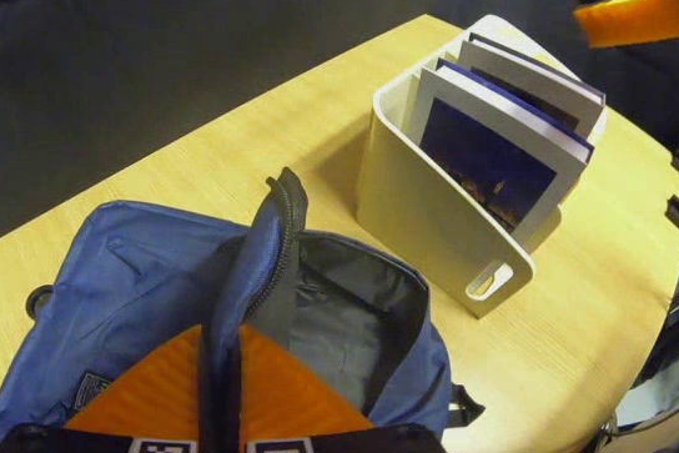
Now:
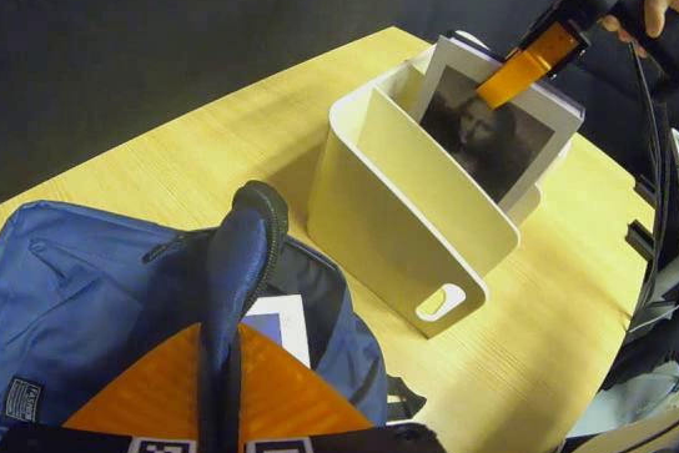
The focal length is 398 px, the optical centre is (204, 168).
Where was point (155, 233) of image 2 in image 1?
[225, 229]
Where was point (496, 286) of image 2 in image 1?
[542, 263]
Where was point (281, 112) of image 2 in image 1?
[323, 104]
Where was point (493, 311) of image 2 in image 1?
[540, 288]
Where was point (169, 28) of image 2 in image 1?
[210, 28]
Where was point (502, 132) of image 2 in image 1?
moved
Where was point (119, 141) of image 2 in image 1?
[169, 141]
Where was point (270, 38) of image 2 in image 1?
[307, 32]
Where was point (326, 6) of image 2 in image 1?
out of view
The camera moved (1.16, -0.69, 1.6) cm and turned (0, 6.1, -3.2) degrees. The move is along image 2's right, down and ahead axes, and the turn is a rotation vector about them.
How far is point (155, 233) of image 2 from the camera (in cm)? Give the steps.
In image 1: (225, 229)
Lens distortion: too large to triangulate
Depth by eye ~ 38.0 cm
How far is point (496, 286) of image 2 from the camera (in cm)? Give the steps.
In image 1: (542, 263)
Lens distortion: too large to triangulate
Depth by eye ~ 39.0 cm
